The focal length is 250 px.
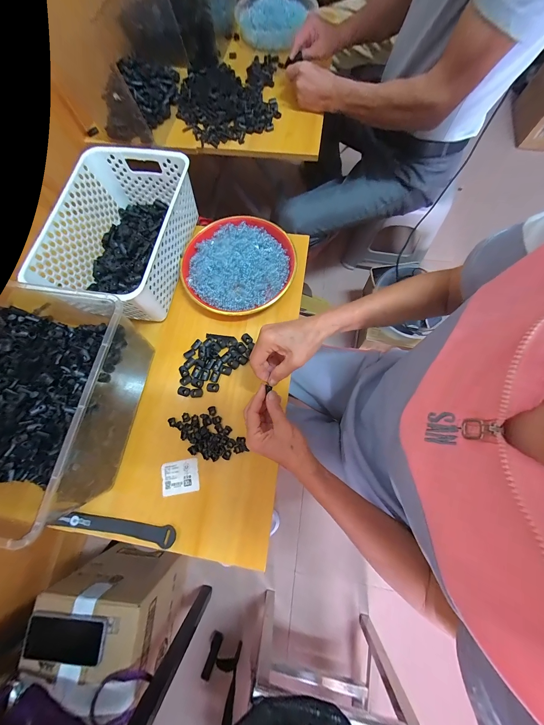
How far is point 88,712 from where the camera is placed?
49.0cm

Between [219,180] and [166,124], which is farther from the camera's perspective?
[219,180]

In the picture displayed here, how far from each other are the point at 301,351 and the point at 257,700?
67.1 centimetres

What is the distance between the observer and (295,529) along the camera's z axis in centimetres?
85.0

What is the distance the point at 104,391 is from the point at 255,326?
273mm

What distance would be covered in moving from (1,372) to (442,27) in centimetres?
104.1

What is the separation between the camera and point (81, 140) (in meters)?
0.626

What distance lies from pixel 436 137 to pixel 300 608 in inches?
52.78

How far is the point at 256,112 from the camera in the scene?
62.4cm

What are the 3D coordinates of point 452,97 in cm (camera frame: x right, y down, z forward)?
(34.6, -50.9, 47.8)

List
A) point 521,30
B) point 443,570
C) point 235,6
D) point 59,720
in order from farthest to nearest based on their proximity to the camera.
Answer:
point 235,6, point 59,720, point 521,30, point 443,570

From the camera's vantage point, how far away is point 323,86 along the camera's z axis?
0.582m

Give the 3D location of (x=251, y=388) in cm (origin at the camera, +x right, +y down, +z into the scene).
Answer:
(-3.7, 4.6, 43.9)

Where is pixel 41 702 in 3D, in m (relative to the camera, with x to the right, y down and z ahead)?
(-0.443, 0.654, 0.480)

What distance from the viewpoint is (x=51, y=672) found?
1.670 feet

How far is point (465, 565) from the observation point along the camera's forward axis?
179mm

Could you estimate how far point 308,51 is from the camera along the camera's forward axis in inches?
23.68

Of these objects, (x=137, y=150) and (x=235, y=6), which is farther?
(x=235, y=6)

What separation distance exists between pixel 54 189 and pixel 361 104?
28.81 inches

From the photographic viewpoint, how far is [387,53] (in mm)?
935

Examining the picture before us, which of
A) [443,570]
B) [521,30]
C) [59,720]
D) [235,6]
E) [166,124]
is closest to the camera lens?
[443,570]

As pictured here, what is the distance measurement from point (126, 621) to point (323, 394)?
2.055ft
